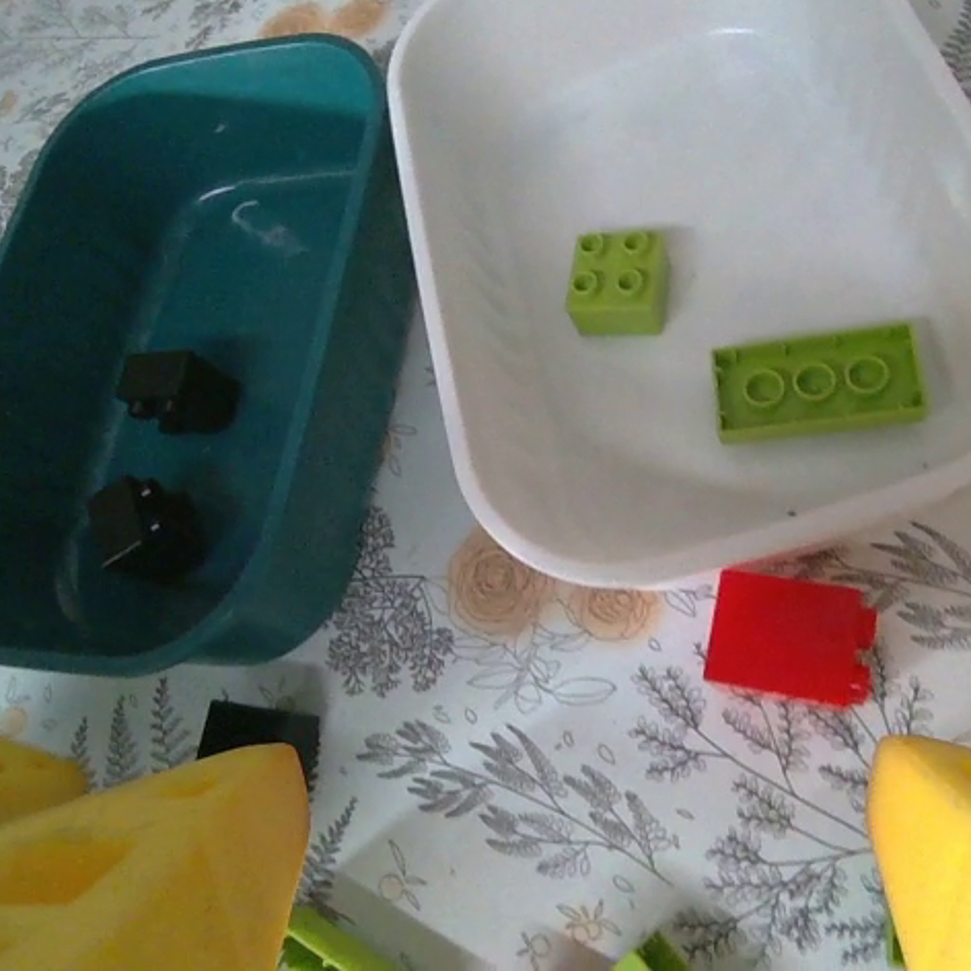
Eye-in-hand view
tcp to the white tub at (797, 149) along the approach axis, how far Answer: Something like 0.256 m.
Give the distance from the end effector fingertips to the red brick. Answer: Something like 0.136 m.
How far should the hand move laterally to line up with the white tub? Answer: Probably 0.084 m right.
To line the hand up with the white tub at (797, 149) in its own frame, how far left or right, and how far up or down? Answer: The gripper should go 0.084 m right and 0.056 m up.
